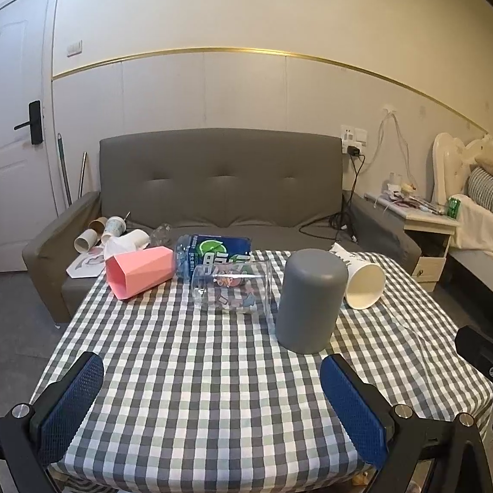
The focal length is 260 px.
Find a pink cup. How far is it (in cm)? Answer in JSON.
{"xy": [131, 273], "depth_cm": 33.2}
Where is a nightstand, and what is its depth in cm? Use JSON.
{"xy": [432, 242], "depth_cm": 110.8}
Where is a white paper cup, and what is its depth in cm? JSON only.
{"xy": [88, 238], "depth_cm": 96.4}
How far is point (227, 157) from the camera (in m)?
1.053
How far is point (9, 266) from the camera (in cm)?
143.3
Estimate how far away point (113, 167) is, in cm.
106.7
